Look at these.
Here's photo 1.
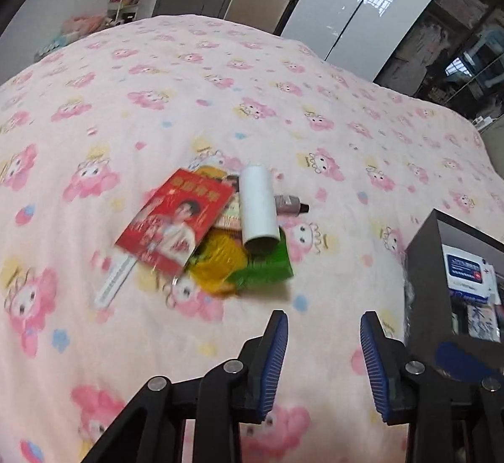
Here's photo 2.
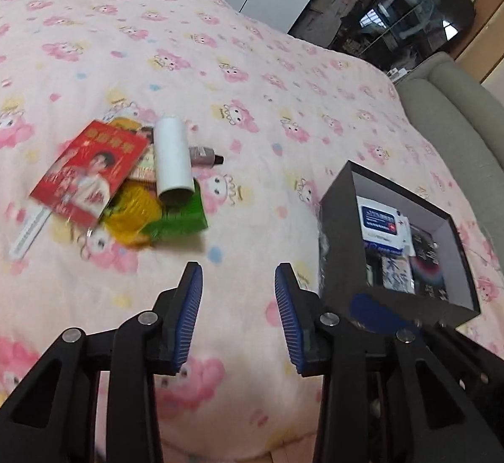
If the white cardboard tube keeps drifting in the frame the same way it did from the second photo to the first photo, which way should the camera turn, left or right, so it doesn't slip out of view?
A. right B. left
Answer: A
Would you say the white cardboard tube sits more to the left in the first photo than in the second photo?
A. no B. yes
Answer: A
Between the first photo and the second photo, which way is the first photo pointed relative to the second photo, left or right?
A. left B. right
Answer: A
